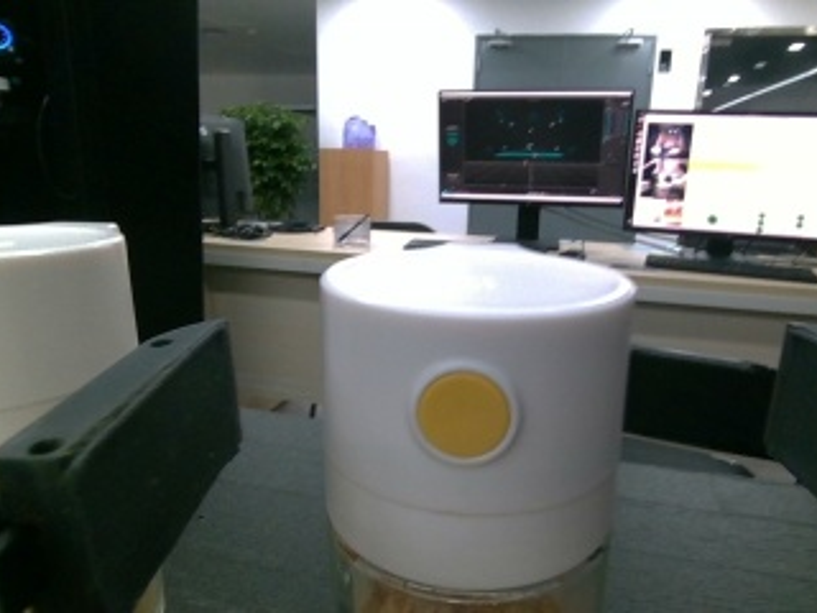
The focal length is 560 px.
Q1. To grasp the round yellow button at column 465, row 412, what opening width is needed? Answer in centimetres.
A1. Approximately 1.4 centimetres.

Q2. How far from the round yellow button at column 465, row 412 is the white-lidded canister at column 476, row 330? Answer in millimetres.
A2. Approximately 13 millimetres.

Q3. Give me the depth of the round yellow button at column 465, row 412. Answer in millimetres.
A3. Approximately 83 millimetres.

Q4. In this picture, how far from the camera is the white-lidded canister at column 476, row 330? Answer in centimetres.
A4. Approximately 8.0 centimetres.

